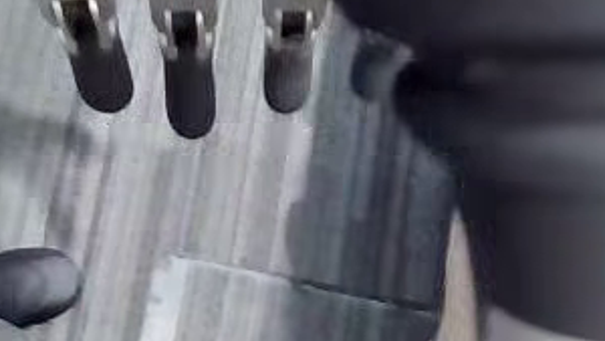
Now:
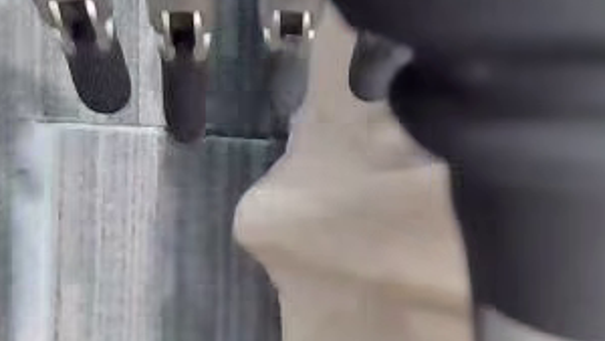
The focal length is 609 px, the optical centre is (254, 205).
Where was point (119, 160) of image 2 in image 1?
[245, 303]
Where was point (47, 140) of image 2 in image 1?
[182, 274]
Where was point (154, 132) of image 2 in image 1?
[281, 281]
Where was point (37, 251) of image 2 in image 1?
out of view
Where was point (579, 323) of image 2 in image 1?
on the gripper
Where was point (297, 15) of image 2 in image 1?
on the gripper
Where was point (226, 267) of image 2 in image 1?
out of view
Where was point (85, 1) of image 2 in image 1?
on the gripper
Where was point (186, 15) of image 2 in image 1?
on the gripper
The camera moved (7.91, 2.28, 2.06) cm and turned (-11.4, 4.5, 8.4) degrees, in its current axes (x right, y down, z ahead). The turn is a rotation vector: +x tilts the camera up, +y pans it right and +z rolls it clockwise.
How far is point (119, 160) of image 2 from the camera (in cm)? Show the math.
Match in image 1: (245, 303)
Lens distortion: small
With the camera's turn undone = (245, 303) rotated by (11.4, -4.5, -8.4) degrees = (203, 185)
Disparity in x = 203 - 119 = 84 px
Pixels from centre = 203 - 254 = -51 px
Depth = (focal length * move right - pixels from centre * move ahead) / disparity = (609 * 7.91 - (-51) * 2.06) / 84 = (4817.19 - (-105.06)) / 84 = 4922.25 / 84 = 58.6 cm
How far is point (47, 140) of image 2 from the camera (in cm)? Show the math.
Match in image 1: (182, 274)
Lens distortion: small
With the camera's turn undone = (182, 274) rotated by (11.4, -4.5, -8.4) degrees = (135, 166)
Disparity in x = 135 - 47 = 88 px
Pixels from centre = 135 - 254 = -119 px
Depth = (focal length * move right - pixels from centre * move ahead) / disparity = (609 * 7.91 - (-119) * 2.06) / 88 = (4817.19 - (-245.14)) / 88 = 5062.33 / 88 = 57.5 cm
